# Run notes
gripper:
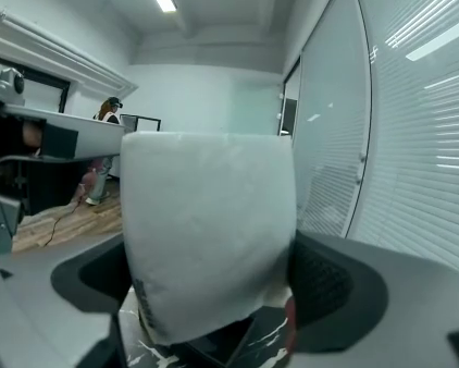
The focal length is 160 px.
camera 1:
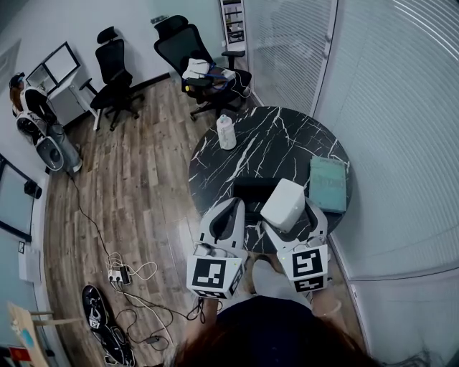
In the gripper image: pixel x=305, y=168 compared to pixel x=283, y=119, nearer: pixel x=305, y=168
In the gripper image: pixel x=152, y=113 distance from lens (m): 2.76
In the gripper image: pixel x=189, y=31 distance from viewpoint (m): 2.25
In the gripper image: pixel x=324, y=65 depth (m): 0.98
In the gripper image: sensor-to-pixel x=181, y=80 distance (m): 2.58
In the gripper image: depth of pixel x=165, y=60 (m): 2.52
